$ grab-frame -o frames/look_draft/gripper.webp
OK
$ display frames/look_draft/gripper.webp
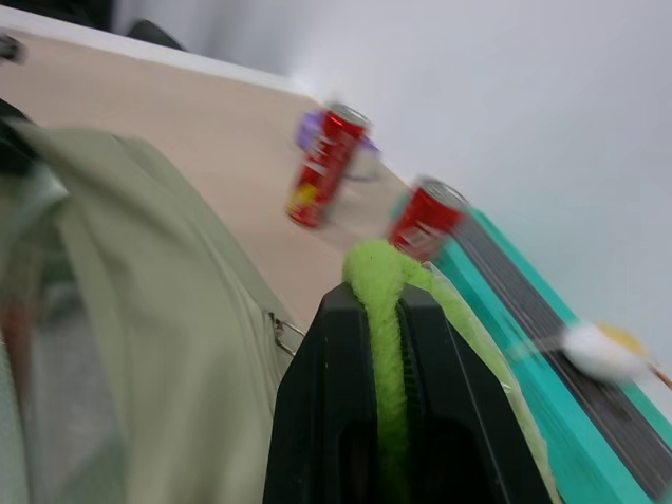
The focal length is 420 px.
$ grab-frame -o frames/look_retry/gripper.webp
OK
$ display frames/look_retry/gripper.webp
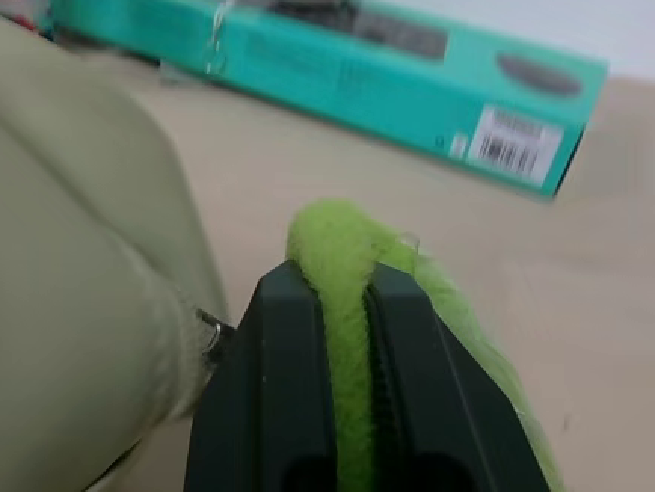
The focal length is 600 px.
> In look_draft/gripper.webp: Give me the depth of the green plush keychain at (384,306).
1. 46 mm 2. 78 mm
2. 78 mm
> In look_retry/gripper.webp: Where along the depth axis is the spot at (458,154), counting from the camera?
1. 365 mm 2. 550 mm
1. 365 mm
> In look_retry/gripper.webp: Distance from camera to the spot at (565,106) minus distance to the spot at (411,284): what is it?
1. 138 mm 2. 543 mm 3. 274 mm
3. 274 mm
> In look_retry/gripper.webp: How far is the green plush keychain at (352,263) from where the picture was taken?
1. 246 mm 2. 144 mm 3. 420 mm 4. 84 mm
4. 84 mm
